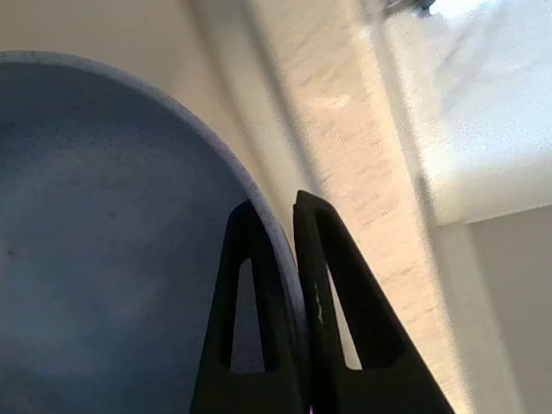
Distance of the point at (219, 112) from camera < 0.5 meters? Yes.
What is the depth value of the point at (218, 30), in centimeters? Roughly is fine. 24 centimeters.
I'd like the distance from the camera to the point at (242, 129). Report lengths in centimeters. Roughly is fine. 27 centimeters.
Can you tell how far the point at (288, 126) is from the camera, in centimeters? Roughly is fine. 26 centimeters.
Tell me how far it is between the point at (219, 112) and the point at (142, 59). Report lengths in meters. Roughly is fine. 0.05 meters.
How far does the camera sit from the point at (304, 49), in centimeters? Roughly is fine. 25 centimeters.
